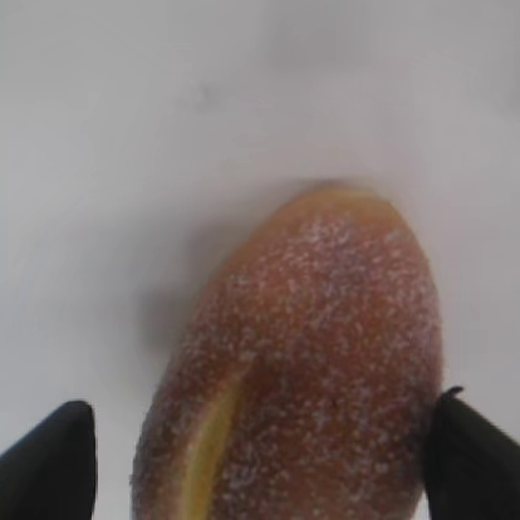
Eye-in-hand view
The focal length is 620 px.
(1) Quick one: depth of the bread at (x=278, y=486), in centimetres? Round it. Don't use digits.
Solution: twelve centimetres
